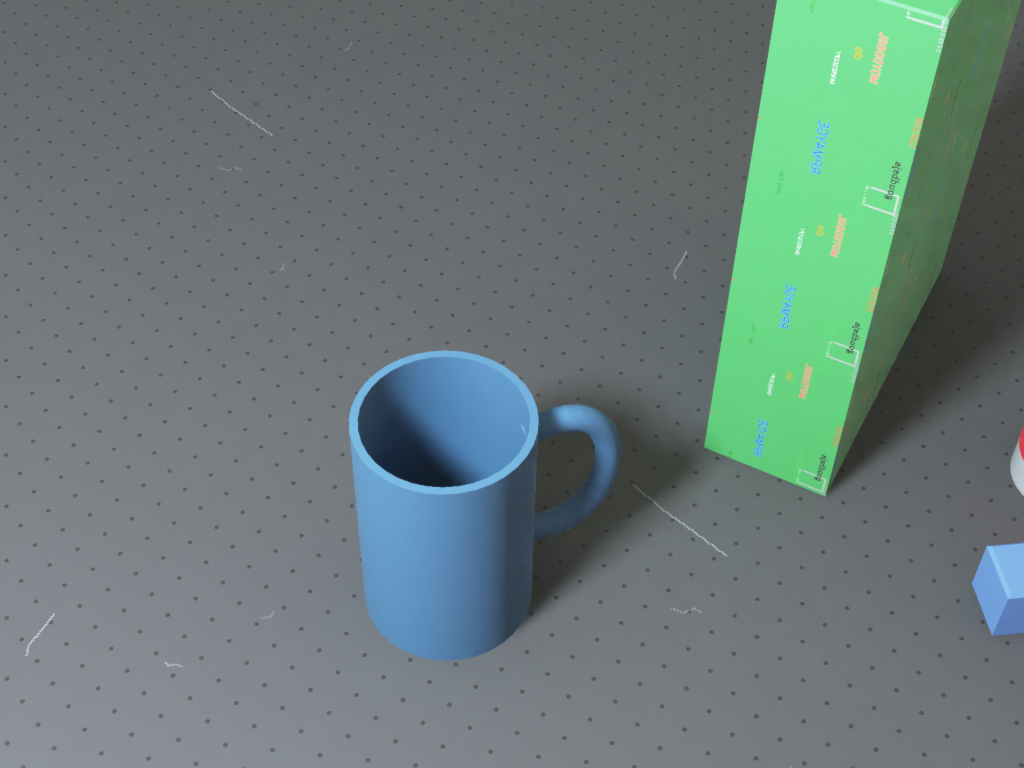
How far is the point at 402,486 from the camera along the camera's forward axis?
1.740 ft

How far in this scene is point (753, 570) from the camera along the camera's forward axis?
63.4 centimetres

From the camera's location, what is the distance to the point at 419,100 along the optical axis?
831mm

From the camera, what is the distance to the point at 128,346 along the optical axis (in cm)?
71.1

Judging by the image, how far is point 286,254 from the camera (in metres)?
0.75

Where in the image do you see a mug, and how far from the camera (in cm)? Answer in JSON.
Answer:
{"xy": [465, 536], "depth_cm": 54.7}

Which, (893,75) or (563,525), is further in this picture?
(563,525)

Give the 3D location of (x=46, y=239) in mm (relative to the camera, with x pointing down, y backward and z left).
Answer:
(-69, -756, 221)

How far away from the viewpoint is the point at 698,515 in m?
0.65

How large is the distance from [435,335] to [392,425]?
0.14 m

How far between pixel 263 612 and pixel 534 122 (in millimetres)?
321

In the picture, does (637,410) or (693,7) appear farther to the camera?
(693,7)

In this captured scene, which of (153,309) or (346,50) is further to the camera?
(346,50)

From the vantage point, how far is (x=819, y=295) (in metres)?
0.59

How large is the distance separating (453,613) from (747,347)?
15.5 cm

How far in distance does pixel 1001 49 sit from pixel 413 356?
0.27 meters

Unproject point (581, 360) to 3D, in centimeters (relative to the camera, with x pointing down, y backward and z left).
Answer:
(-1.0, -70.9, -3.1)

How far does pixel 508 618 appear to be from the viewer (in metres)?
0.60
